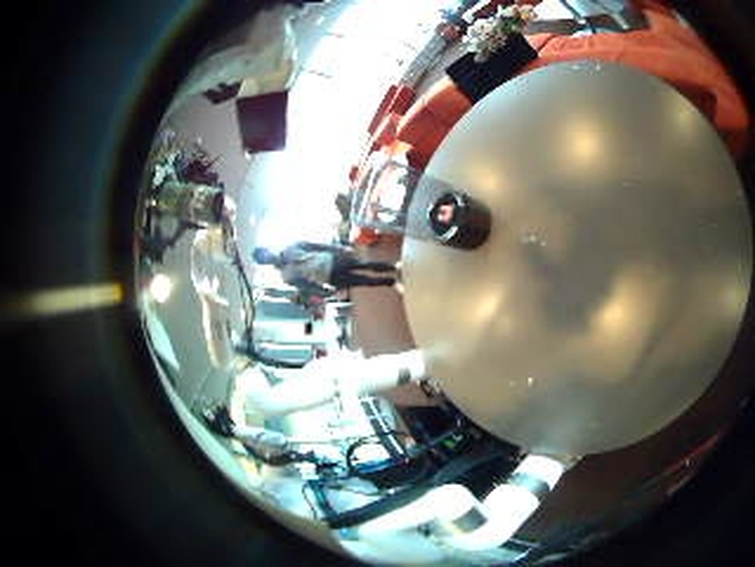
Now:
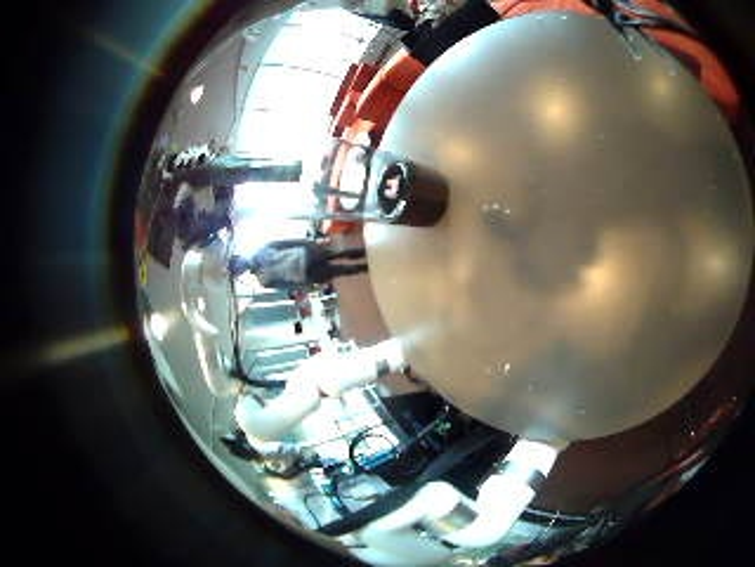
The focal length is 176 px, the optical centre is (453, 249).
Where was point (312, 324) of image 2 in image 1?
[323, 328]
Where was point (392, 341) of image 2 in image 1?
[418, 352]
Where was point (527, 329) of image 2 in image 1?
[550, 351]
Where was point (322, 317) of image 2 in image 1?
[334, 323]
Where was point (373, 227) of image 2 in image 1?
[414, 245]
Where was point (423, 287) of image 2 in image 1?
[456, 305]
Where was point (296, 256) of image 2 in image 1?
[322, 260]
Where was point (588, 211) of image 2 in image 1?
[612, 251]
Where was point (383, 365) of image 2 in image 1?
[405, 373]
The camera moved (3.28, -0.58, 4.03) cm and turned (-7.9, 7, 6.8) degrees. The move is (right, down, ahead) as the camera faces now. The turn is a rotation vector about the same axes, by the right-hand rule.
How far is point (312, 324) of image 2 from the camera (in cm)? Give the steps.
In image 1: (323, 328)
Lens distortion: too large to triangulate
Depth by eye ≈ 329.3 cm
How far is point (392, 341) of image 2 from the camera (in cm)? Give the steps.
In image 1: (418, 352)
Lens distortion: too large to triangulate
Depth by eye ≈ 47.4 cm
